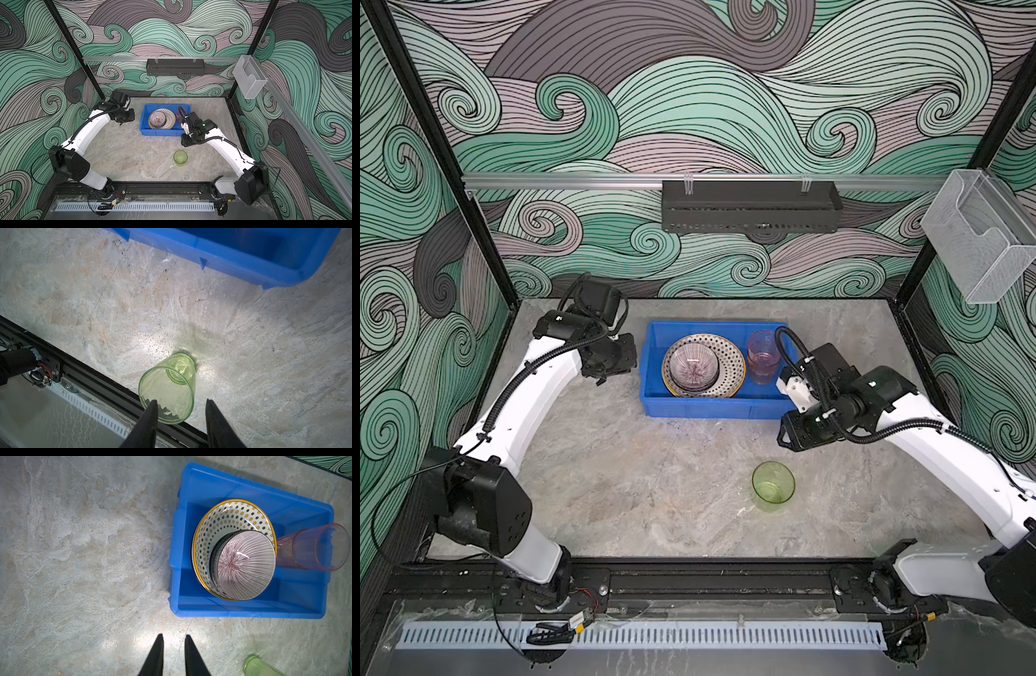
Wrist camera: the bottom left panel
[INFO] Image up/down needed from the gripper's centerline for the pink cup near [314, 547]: up
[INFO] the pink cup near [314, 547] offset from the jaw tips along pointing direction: 0.159 m
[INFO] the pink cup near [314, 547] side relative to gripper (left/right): right
